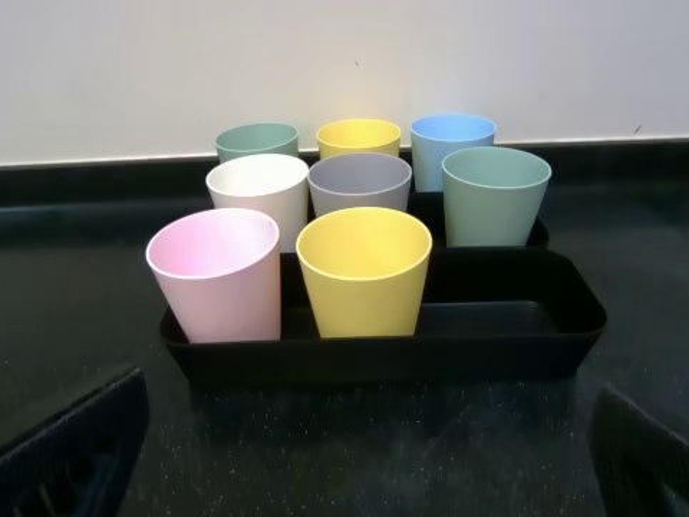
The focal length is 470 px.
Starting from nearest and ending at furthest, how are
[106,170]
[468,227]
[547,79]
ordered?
1. [468,227]
2. [547,79]
3. [106,170]

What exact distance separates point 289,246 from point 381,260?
0.292 feet

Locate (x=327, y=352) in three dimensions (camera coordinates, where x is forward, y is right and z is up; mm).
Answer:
(262, -9, -53)

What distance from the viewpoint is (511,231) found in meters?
0.324

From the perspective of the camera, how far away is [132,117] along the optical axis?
1.553 feet

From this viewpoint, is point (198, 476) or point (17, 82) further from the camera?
point (17, 82)

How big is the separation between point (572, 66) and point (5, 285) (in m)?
0.547

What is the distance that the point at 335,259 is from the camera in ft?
0.940

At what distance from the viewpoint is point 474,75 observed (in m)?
0.442

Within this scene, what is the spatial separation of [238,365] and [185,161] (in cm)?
29.5

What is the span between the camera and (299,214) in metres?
0.346

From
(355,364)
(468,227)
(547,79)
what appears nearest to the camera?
(355,364)

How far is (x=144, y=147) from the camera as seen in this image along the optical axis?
490 millimetres

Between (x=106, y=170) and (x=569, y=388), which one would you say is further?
(x=106, y=170)

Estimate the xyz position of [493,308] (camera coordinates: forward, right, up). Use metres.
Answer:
(0.337, 0.108, -0.036)

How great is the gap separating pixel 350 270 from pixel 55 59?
37.7cm

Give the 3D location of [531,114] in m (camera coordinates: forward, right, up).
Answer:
(0.460, 0.186, 0.143)

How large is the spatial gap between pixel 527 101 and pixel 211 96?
0.311 m

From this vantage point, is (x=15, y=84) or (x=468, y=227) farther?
(x=15, y=84)

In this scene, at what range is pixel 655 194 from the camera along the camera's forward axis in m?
0.469

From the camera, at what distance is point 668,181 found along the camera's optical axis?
484 mm

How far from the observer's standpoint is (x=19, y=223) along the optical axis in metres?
0.486

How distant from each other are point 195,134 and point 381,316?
0.329 meters
